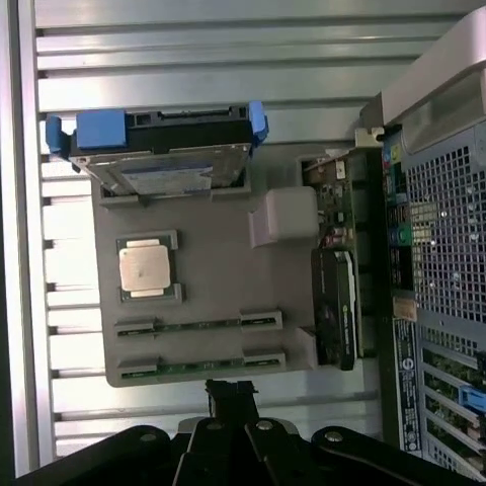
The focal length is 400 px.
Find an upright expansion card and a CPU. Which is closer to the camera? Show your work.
Upright expansion card: pixel (335, 304), depth ≈ 29.8 cm
CPU: pixel (143, 271), depth ≈ 34.7 cm
Depths: 29.8 < 34.7
Closer to the camera: upright expansion card
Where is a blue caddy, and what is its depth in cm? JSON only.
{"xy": [158, 148], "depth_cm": 21.7}
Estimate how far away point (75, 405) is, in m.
0.366
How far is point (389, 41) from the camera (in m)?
0.383
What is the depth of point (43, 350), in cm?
36.6
